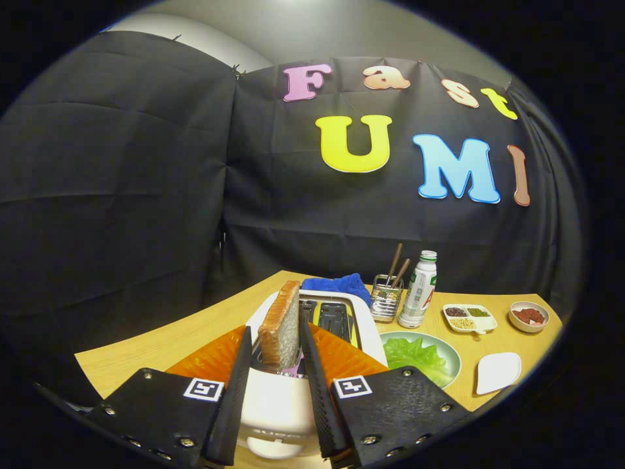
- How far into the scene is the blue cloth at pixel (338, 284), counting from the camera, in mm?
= 540
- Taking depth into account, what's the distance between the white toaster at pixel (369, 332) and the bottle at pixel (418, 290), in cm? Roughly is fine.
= 30
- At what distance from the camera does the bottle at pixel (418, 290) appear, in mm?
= 413
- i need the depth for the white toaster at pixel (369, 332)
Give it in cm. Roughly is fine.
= 17
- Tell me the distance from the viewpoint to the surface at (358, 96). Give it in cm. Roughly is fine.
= 75
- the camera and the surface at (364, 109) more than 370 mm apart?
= Yes.
